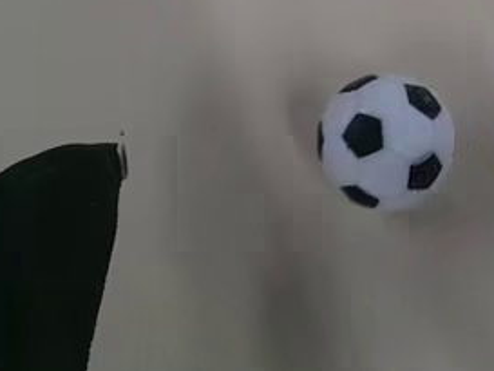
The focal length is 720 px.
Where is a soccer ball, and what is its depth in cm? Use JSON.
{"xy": [388, 143], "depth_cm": 11.3}
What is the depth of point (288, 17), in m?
0.148
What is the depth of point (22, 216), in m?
0.073
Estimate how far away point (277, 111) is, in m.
0.136
